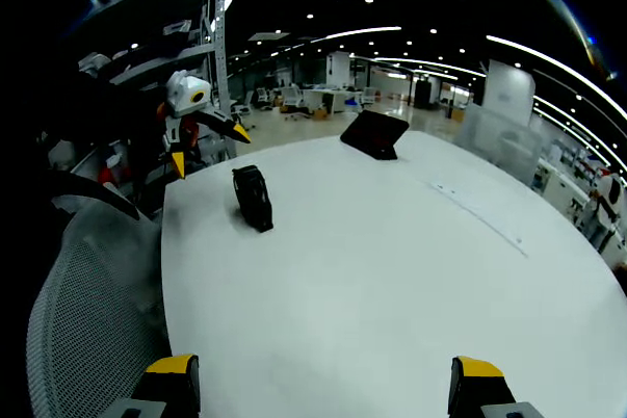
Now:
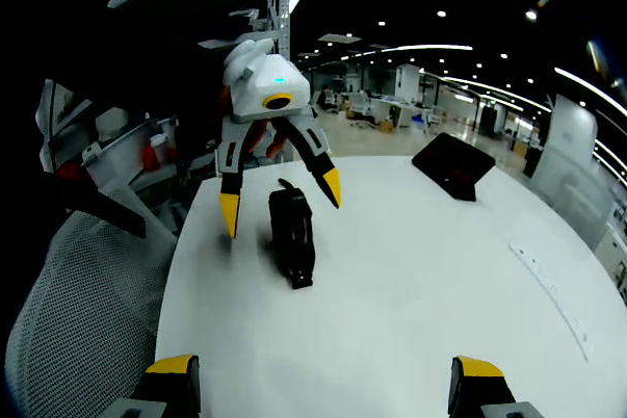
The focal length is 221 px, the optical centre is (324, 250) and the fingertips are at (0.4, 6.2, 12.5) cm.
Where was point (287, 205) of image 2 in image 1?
[246, 174]
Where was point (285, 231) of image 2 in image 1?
[248, 192]
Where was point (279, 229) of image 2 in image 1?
[243, 193]
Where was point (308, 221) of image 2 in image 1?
[263, 183]
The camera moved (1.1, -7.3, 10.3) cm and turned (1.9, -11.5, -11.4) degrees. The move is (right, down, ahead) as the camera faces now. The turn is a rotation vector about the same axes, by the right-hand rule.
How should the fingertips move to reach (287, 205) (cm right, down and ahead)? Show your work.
In image 1: (246, 174)
Lens distortion: too large to triangulate
Estimated depth ≈ 24.0 cm
Right of the camera ≈ -4.2 cm
Down from the camera ≈ -5.0 cm
Offset = (right, down, depth) − fingertips = (-4.2, -5.0, 24.0) − (0.4, 6.2, 12.5) = (-4.6, -11.2, 11.5) cm
If I closed now, would that point be between the fingertips? no
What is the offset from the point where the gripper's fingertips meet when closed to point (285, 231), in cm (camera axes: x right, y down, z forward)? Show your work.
In image 1: (248, 192)
Lens distortion: too large to triangulate
Estimated depth ≈ 24.3 cm
Right of the camera = (x − centre x) × depth / focal length = (285 − 324) × 24.3 / 221 = -4.3 cm
Down from the camera = (y − centre y) × depth / focal length = (231 − 250) × 24.3 / 221 = -2.1 cm
Offset = (right, down, depth) − fingertips = (-4.3, -2.1, 24.3) − (0.4, 6.2, 12.5) = (-4.7, -8.3, 11.8) cm
If I closed now, would that point be between the fingertips? no
